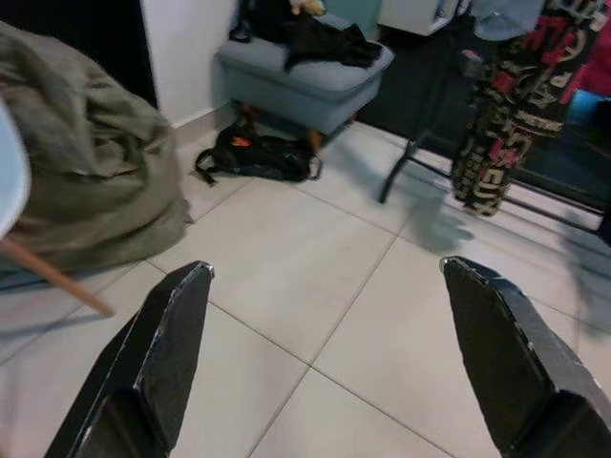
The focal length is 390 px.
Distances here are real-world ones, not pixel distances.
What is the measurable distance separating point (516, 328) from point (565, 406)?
0.049ft

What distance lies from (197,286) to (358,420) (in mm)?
870

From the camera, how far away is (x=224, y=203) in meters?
1.331

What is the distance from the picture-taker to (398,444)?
32.44 inches

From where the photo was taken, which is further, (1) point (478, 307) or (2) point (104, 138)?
(2) point (104, 138)

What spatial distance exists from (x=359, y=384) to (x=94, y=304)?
647 mm

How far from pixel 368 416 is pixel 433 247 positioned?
0.619 meters

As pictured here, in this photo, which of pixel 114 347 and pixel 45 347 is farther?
pixel 45 347

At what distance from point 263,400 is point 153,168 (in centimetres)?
60.4

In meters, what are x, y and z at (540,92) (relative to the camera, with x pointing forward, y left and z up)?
(0.934, -0.561, 0.330)

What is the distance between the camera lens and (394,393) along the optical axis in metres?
0.906

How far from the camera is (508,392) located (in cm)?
7.7

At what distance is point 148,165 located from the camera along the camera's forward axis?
94.1 centimetres

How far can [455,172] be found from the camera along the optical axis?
1.325 m

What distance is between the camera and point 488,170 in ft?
3.763

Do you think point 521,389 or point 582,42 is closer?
point 521,389

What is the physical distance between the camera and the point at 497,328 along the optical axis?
0.082 metres

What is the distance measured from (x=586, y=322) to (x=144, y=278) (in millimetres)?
1258

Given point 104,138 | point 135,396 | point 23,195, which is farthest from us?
point 104,138

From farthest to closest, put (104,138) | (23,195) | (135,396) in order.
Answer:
(104,138) > (23,195) > (135,396)

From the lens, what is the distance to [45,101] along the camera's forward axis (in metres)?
0.812

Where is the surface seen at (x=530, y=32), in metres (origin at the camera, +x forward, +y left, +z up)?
(1.006, -0.578, 0.510)

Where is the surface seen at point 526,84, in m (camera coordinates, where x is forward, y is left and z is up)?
(1.014, -0.572, 0.379)
